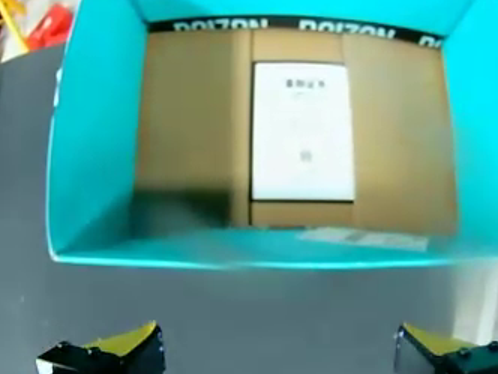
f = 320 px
Operator: Determine whether the white card is wider than 7.4 cm. Reply YES or NO.
Robot: YES
Operator: Estimate how far from the lens the white card is. [centimetres] Just the number.
Robot: 34.5
